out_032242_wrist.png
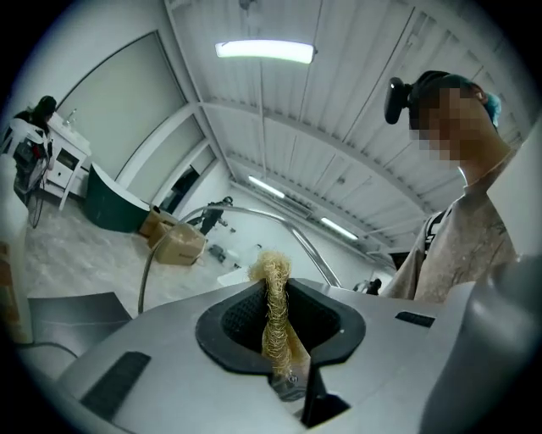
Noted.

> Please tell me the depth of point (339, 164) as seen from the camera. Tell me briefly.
About 2.10 m.
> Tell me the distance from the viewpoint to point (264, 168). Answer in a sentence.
The depth is 3.15 m.
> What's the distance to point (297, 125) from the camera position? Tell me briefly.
1.68 m or so.
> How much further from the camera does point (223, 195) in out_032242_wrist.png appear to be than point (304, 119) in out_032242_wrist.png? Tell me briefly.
3.07 m more distance.
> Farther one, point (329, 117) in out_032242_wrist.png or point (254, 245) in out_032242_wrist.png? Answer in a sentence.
I think point (254, 245) in out_032242_wrist.png.
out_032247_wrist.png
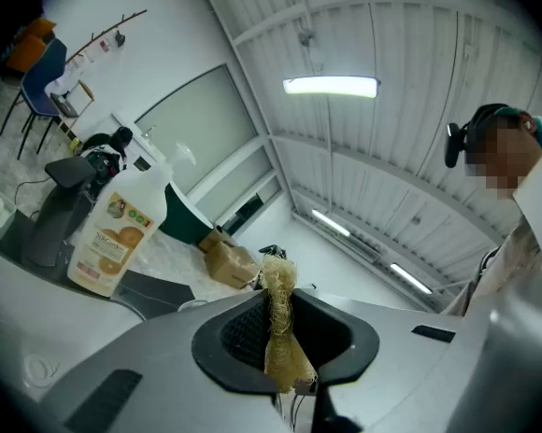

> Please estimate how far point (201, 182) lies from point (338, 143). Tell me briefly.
Just about 2.63 m.
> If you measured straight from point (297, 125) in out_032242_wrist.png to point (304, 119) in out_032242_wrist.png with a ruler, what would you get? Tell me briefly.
Roughly 0.16 m in a straight line.
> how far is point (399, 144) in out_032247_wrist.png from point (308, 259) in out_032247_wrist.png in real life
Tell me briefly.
Around 3.94 m.
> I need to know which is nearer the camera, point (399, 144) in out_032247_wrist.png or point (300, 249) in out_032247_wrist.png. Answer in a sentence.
Point (399, 144) in out_032247_wrist.png is nearer.
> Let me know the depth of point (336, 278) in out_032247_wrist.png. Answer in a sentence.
The depth is 3.82 m.
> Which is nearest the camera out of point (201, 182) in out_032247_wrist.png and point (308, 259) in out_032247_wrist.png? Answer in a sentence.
It looks like point (201, 182) in out_032247_wrist.png is nearer.
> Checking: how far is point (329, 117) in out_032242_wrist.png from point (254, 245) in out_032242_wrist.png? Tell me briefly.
Best guess: 4.08 m.
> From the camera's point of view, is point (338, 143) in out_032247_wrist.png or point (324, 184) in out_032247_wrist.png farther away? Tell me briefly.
Point (324, 184) in out_032247_wrist.png, I'd say.
